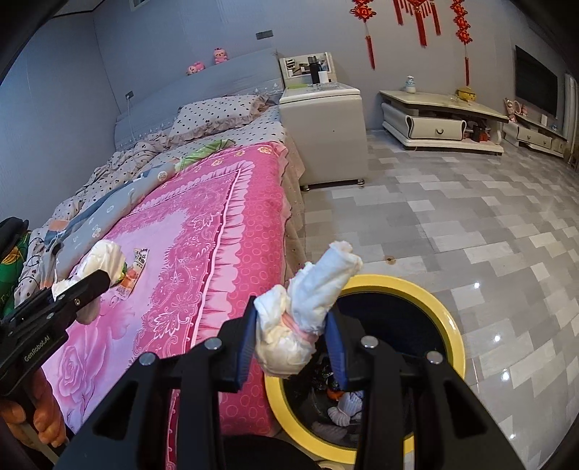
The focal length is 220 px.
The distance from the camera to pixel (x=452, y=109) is 4.0 ft.
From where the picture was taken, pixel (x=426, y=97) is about 4.6 ft away.
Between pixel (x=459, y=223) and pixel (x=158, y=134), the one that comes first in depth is pixel (x=459, y=223).
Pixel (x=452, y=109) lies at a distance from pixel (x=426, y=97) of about 1.0 ft.
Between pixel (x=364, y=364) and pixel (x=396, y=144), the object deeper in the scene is pixel (x=396, y=144).
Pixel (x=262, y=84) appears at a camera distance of 5.0 ft.
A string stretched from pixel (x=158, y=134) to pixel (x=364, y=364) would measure 7.0 ft.
